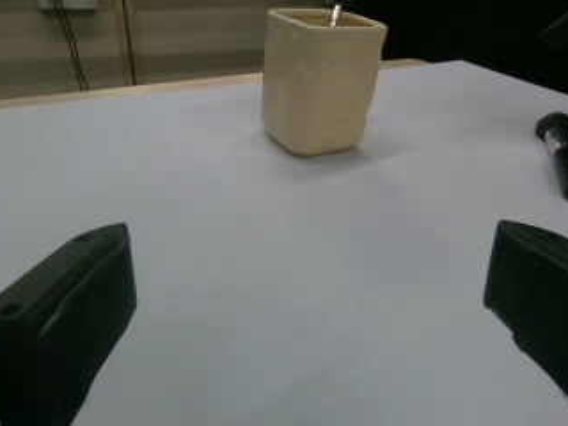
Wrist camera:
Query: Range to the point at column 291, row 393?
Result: Its depth is about 16.7 cm.
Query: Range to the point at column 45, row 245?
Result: Its depth is about 22.5 cm.
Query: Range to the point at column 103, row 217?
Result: Its depth is about 25.1 cm.
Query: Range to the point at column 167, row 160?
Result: Its depth is about 31.9 cm.
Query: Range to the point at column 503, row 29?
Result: Its depth is about 108.4 cm.
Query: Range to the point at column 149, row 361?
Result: Its depth is about 17.2 cm.
